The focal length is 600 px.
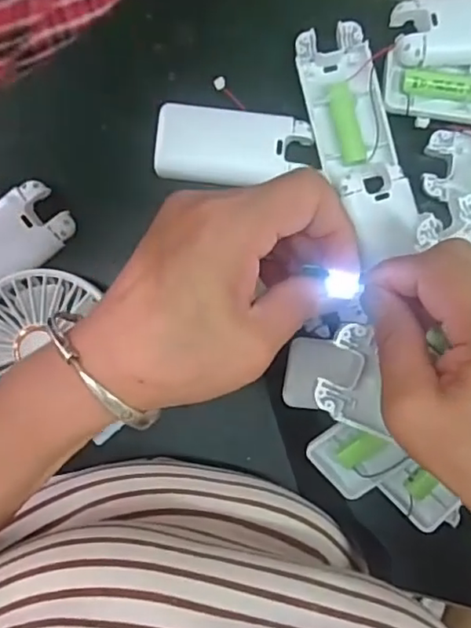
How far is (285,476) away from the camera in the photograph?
1.212ft

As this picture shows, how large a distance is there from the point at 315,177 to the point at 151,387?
3.81 inches

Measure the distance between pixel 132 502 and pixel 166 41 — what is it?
0.27m

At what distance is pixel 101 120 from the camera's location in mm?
372

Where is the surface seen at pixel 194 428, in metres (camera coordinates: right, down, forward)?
(-0.026, 0.071, 0.371)

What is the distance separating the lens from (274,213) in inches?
8.42

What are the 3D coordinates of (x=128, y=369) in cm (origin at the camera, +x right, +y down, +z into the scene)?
(-3.8, 2.0, 21.1)

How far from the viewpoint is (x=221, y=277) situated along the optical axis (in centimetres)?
20.8

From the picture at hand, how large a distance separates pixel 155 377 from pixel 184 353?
1.4 cm

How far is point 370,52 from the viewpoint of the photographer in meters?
0.37

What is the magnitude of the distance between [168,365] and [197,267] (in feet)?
0.12

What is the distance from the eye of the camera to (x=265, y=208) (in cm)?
21.2

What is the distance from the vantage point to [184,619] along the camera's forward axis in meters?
0.21

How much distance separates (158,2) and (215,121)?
8.5 cm

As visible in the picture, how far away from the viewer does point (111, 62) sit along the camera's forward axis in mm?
370

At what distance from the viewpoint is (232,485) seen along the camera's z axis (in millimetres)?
332

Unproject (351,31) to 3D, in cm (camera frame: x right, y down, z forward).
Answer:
(7.0, -17.1, 36.8)

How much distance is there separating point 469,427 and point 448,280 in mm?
54
